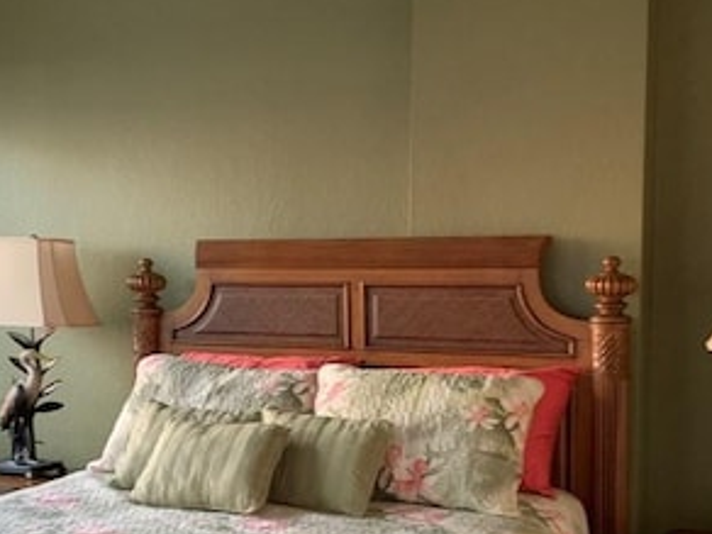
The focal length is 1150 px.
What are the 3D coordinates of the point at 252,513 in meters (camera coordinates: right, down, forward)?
(-0.25, 0.59, 2.73)

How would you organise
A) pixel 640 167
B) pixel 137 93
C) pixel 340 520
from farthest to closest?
pixel 137 93
pixel 640 167
pixel 340 520

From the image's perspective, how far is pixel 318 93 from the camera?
3.74 metres

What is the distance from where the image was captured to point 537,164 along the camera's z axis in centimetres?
332

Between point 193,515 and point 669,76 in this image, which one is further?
point 669,76

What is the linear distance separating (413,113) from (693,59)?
31.5 inches

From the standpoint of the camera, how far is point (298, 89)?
3.76 metres

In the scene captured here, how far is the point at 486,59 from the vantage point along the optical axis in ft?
11.0

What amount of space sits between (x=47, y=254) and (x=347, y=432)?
1.41m

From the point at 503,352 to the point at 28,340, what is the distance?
1786 millimetres

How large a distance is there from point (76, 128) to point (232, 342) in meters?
1.05

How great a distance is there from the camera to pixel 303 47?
3.76m

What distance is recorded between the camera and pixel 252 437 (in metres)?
2.81

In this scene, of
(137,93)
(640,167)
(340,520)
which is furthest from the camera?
(137,93)

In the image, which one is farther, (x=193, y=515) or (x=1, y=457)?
(x=1, y=457)

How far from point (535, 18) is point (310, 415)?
1.29m

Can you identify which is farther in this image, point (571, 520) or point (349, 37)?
point (349, 37)

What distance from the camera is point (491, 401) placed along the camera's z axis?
291cm

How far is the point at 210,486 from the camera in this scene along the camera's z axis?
2.75 metres

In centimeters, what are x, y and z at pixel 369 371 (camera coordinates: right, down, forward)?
(4, 29, 315)

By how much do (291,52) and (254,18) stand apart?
7.1 inches

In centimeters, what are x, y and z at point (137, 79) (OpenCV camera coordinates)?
(-76, -65, 399)

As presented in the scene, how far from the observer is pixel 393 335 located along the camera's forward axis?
345 cm
